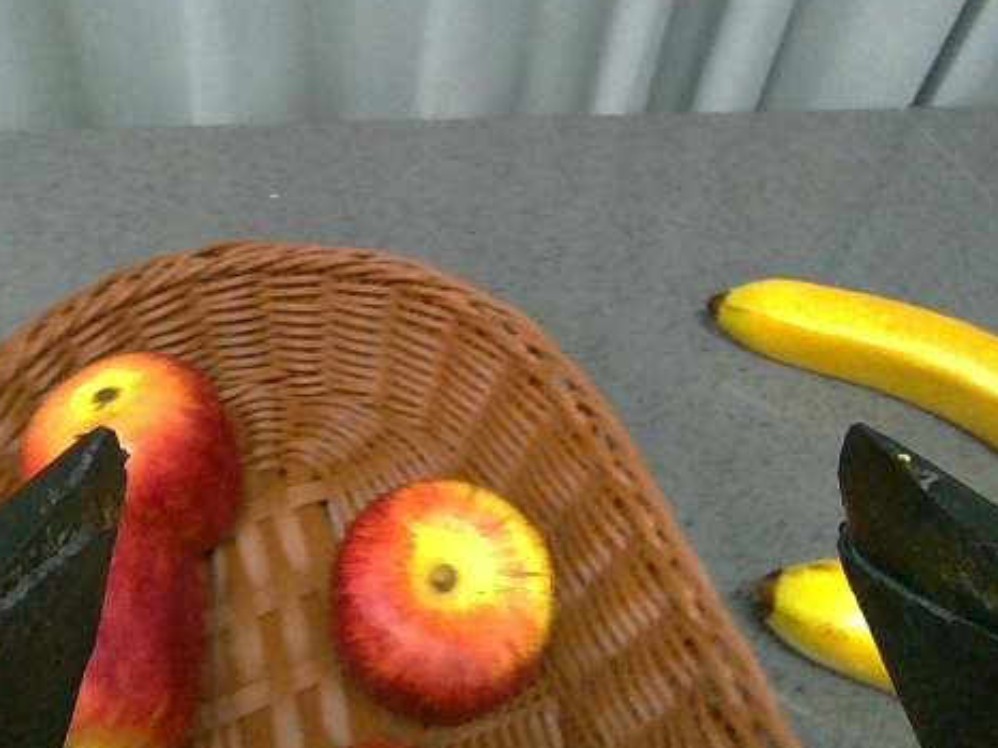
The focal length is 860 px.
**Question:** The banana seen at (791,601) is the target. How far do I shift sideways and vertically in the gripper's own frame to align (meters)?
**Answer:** Right: 0.127 meters; down: 0.173 meters.

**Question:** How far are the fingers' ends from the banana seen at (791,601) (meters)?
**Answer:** Around 0.243 meters.

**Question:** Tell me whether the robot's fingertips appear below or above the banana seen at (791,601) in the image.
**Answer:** Above.

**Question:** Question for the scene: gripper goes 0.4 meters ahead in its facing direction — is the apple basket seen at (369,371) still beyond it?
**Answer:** No.

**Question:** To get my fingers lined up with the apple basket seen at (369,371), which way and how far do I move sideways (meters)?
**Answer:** Left: 0.017 meters.

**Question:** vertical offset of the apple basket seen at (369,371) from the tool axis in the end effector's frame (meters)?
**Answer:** Down: 0.144 meters.

